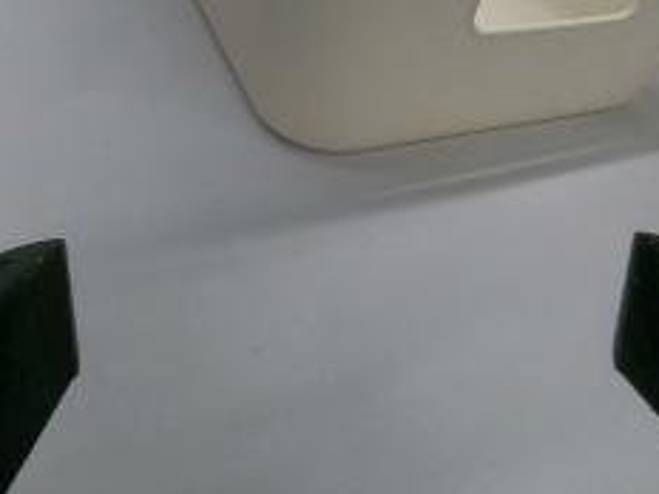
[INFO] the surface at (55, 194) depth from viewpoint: 200 mm
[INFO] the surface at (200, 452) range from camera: 154 mm
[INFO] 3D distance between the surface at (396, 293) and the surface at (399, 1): 88 mm
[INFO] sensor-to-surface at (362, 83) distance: 201 mm
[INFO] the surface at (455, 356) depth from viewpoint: 184 mm
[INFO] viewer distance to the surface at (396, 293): 196 mm
